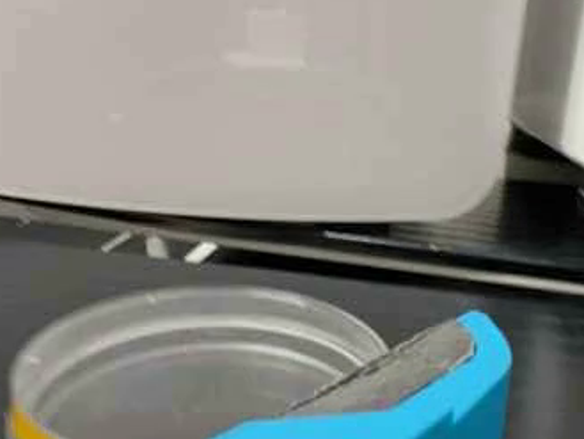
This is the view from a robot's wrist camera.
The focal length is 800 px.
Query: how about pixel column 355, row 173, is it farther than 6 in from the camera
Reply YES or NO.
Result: YES
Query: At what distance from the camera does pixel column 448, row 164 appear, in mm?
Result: roughly 365 mm
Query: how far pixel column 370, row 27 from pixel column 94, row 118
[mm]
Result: roughly 137 mm
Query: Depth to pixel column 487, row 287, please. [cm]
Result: roughly 36.8 cm
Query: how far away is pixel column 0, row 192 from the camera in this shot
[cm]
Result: roughly 41.2 cm
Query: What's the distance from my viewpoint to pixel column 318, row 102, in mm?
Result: roughly 366 mm
